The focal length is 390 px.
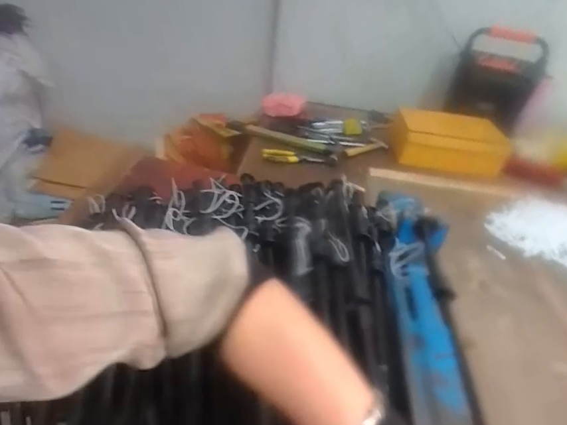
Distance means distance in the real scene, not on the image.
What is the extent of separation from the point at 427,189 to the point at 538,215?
261 mm

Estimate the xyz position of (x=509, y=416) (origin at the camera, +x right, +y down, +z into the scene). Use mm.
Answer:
(283, 255, 477)

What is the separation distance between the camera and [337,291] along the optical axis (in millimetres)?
487

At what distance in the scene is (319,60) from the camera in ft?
3.509

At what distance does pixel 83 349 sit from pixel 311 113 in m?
1.233

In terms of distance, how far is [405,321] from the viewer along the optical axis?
0.477 meters

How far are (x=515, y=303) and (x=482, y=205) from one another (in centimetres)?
39.5

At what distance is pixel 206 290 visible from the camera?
0.243 m

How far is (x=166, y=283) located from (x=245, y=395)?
0.184 meters

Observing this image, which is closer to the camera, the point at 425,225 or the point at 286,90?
the point at 425,225

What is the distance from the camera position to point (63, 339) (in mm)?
198

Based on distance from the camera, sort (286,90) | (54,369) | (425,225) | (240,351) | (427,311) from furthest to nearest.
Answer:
(286,90)
(425,225)
(427,311)
(240,351)
(54,369)

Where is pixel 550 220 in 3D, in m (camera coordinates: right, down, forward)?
(0.568, 0.017, 0.798)

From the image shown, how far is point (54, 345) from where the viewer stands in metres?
0.195

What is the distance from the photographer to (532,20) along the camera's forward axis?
131.9 cm

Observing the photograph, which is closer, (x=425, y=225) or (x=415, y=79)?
(x=425, y=225)

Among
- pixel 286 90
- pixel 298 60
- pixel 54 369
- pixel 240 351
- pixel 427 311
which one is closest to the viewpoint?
pixel 54 369

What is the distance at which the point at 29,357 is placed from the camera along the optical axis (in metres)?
0.186

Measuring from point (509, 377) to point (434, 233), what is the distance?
213mm

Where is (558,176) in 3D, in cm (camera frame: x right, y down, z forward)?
(73.8, -9.8, 100.6)

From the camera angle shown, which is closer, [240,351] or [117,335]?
[117,335]

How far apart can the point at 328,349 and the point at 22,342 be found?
6.95 inches

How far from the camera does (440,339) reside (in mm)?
445
